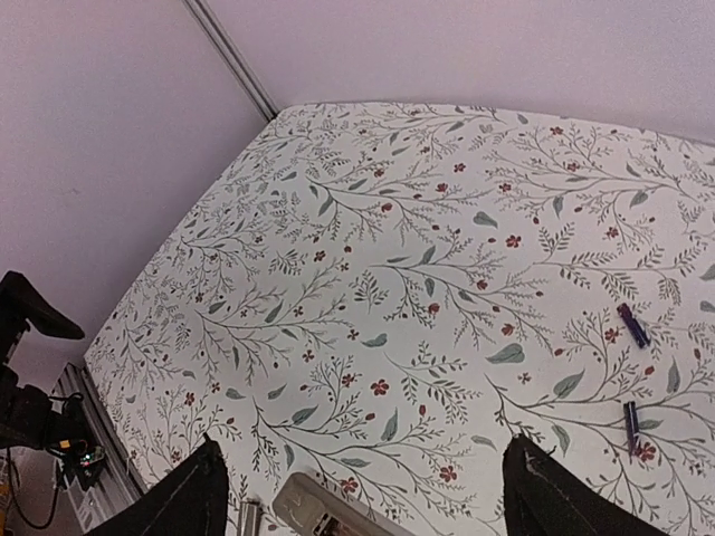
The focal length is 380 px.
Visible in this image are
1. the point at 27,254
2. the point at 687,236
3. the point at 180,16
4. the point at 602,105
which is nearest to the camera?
the point at 687,236

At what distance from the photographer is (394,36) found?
51.6cm

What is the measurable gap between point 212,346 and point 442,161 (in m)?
0.392

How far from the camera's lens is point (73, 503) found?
401 millimetres

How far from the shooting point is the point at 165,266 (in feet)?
2.096

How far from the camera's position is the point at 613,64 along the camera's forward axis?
0.354 meters

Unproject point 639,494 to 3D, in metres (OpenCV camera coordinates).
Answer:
(0.211, 0.172, 0.196)

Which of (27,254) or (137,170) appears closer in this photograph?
(27,254)

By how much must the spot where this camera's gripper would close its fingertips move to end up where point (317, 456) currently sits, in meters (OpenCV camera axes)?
(-0.040, 0.127, 0.234)

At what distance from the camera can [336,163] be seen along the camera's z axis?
1.934ft

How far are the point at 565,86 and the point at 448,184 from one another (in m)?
0.223

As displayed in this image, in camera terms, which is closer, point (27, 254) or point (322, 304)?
point (322, 304)

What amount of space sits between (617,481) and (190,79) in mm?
930

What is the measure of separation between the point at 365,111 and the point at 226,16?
37.5 centimetres

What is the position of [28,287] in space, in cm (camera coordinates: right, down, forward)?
(-26.1, 1.7, 22.2)

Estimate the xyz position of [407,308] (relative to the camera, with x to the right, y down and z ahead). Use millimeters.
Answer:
(49, 44, 384)

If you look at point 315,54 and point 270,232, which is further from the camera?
point 315,54

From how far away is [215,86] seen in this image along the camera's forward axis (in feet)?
2.446

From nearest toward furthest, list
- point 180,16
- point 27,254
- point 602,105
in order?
point 602,105 → point 27,254 → point 180,16

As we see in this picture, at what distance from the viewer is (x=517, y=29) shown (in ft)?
1.310

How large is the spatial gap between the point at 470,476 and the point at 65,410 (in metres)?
0.684

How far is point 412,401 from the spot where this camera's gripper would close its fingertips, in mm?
246

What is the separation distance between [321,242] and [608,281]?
1.128ft

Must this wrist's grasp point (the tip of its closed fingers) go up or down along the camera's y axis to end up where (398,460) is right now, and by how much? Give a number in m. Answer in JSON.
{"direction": "down", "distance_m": 0.115}

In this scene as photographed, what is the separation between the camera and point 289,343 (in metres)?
0.419

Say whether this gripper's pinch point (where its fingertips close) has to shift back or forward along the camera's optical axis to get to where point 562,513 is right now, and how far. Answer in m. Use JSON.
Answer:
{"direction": "back", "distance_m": 0.025}

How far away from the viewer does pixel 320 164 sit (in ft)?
1.987
